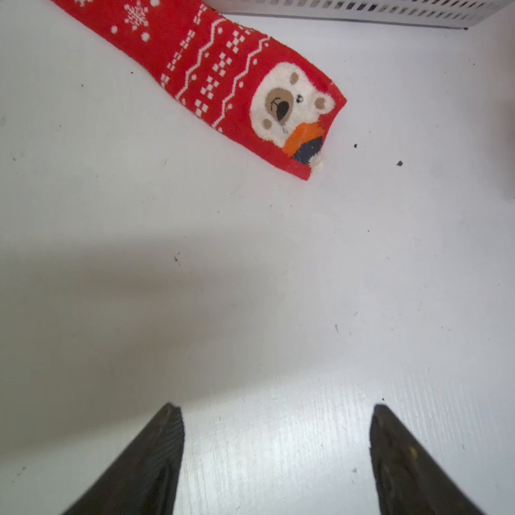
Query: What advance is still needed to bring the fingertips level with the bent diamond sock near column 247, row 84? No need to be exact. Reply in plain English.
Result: 153 mm from the fingertips.
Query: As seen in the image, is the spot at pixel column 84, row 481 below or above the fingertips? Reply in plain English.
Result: The spot at pixel column 84, row 481 appears below the fingertips in the image.
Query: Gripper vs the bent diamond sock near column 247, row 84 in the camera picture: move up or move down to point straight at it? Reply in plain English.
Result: I'd say up.
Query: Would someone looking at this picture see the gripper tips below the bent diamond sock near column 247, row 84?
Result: Yes.
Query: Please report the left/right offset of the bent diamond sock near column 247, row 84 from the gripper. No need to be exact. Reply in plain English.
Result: 18 mm left, approximately.
